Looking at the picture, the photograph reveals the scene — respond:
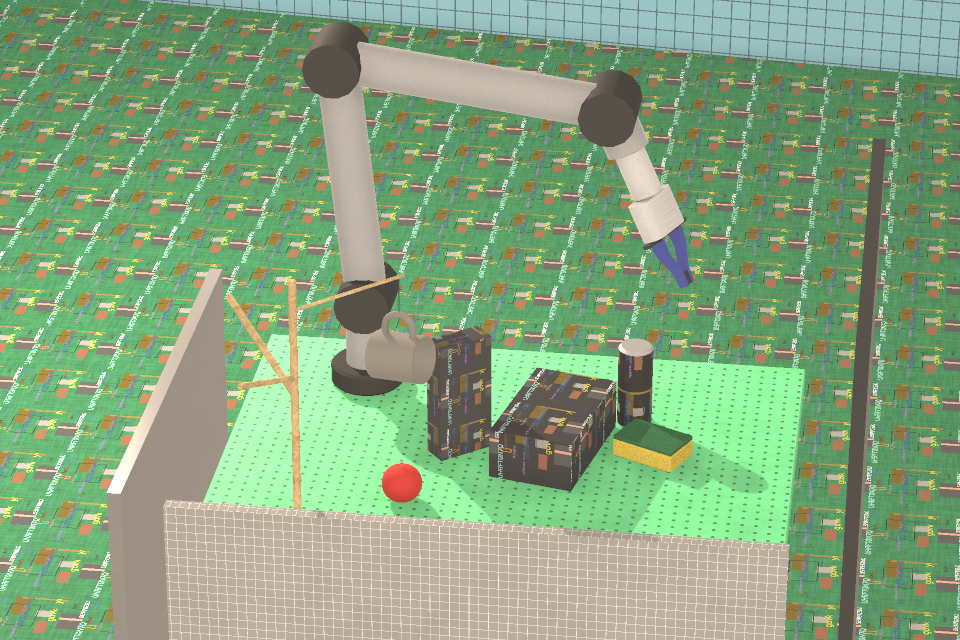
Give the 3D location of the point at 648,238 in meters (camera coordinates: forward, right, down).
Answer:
(5.233, 0.254, -0.123)

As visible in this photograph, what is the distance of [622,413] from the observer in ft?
17.378

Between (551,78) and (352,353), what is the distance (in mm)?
551

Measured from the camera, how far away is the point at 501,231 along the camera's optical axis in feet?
24.134

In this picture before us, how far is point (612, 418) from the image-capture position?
5290 millimetres

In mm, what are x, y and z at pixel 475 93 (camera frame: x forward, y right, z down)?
(5184, -7, -338)

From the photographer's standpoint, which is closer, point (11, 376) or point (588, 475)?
point (588, 475)

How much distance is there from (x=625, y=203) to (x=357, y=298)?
221.9cm

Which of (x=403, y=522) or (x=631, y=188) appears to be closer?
(x=403, y=522)

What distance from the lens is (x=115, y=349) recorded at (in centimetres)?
687.3

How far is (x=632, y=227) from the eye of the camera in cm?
737.5

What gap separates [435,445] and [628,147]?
20.96 inches

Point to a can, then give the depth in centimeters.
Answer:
(634, 381), 526.3 centimeters

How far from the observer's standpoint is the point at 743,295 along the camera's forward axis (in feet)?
23.266

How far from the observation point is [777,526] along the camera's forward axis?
5.049m

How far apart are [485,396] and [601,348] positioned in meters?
1.687

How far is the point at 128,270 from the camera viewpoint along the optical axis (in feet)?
23.576

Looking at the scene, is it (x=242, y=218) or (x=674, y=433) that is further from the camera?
(x=242, y=218)
